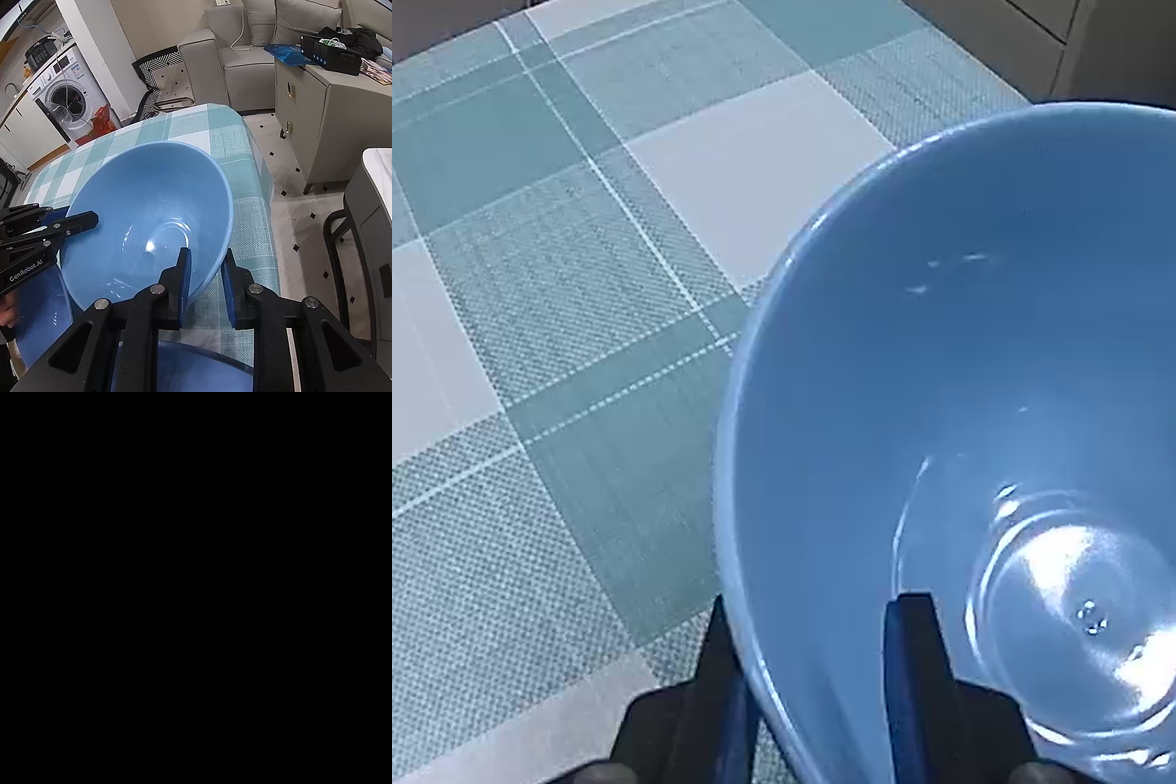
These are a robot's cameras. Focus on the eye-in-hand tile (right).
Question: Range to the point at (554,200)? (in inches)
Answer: 10.4 in

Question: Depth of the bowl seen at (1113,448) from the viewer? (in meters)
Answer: 0.190 m

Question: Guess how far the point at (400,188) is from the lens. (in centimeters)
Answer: 26.7 cm

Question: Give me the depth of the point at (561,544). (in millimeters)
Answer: 204 mm

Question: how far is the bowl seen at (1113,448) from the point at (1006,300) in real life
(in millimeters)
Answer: 46 mm

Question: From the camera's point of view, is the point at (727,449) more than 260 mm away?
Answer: Nope

